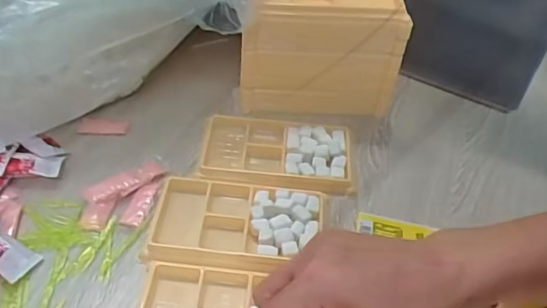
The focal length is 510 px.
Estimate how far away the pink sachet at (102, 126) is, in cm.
46.0
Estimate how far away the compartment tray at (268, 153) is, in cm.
44.3
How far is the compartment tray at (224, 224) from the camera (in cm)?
39.4
